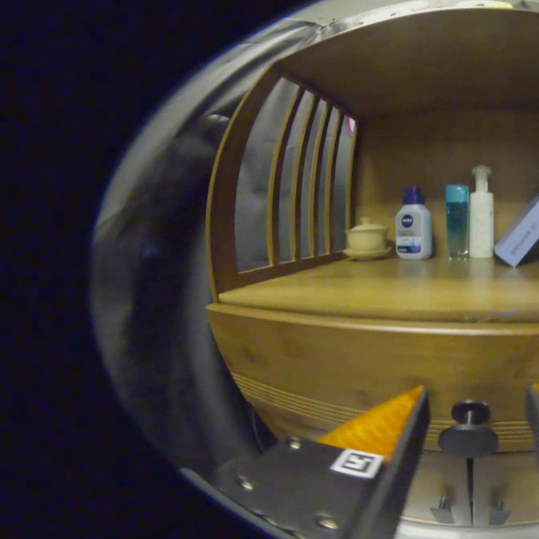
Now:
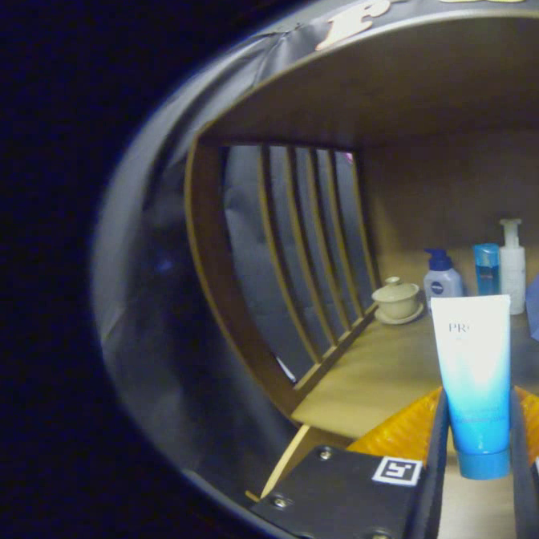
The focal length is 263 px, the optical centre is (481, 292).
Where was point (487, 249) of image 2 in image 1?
[458, 187]
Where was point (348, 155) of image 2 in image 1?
[352, 121]
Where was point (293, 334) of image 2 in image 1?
hidden
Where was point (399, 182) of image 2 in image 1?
[390, 145]
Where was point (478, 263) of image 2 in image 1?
[449, 200]
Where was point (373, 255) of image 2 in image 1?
[353, 206]
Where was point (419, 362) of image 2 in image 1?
[376, 272]
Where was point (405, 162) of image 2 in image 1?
[398, 130]
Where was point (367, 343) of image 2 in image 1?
[329, 266]
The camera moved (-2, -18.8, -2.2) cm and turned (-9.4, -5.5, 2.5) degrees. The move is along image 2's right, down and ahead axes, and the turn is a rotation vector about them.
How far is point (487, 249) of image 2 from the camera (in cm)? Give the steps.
Same point in image 1: (458, 187)
Lens distortion: too large to triangulate
Estimated depth ≈ 39.3 cm
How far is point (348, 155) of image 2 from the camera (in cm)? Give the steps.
Same point in image 1: (352, 121)
Lens distortion: too large to triangulate
Estimated depth ≈ 37.2 cm
